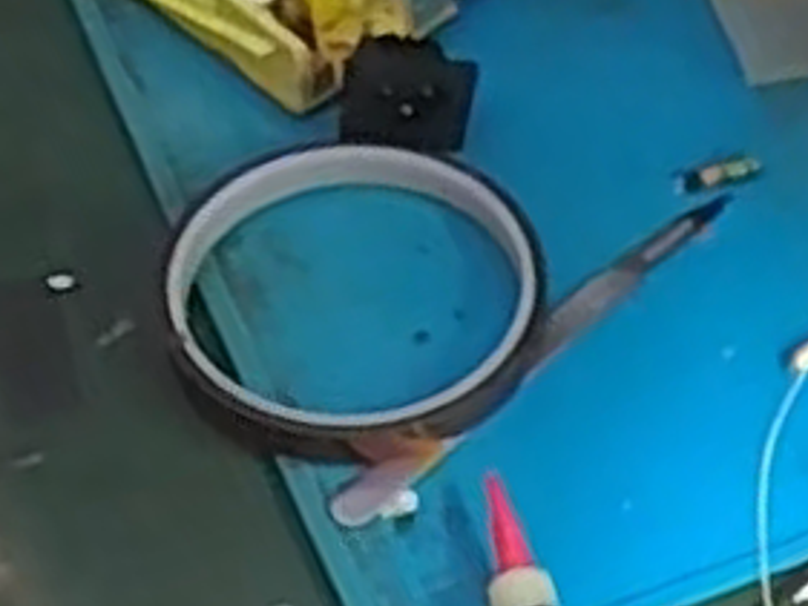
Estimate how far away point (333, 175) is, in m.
0.41
